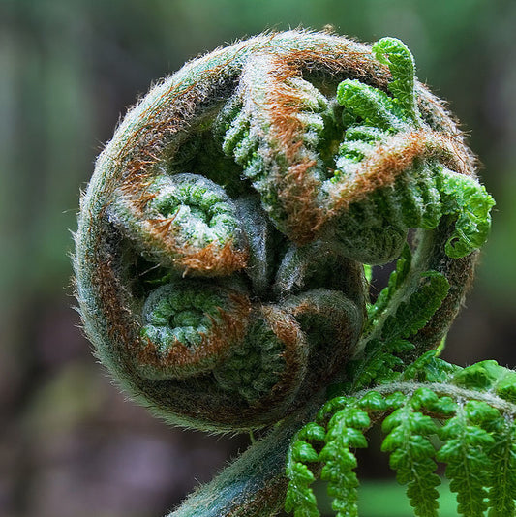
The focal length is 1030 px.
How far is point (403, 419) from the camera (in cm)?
12.3
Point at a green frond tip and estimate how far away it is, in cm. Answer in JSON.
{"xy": [465, 212], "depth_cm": 13.1}
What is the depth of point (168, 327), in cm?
13.3
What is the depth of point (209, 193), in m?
0.132
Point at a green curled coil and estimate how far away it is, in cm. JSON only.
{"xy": [275, 228], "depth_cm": 13.5}
